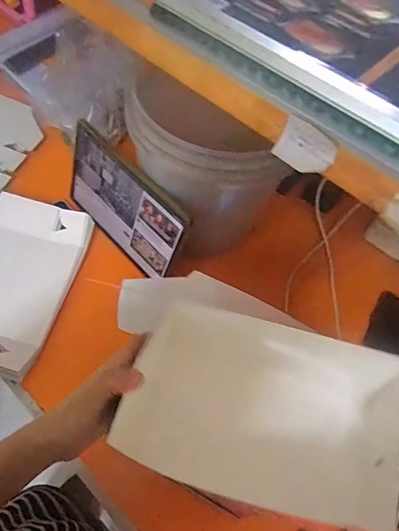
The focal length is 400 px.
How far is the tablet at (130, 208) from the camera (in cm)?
62.2
